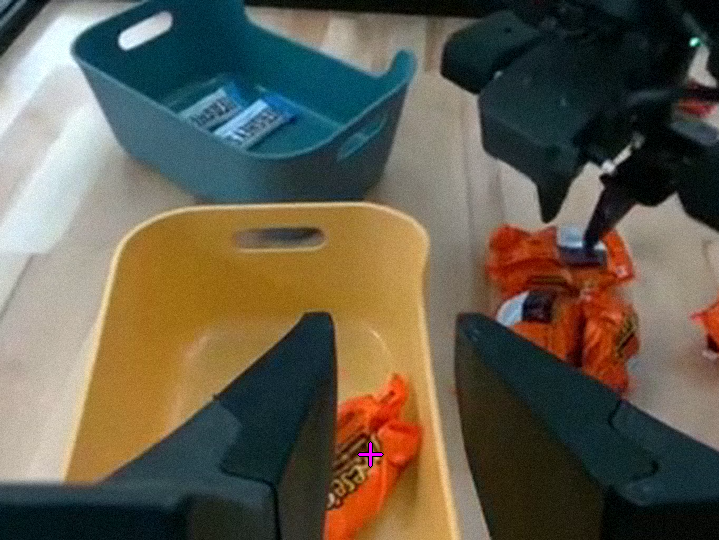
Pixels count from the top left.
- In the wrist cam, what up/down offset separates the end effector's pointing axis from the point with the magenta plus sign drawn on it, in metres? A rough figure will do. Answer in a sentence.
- I'd say 0.14 metres down.
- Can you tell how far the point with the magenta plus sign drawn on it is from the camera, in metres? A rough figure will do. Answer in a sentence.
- The depth is 0.30 metres.
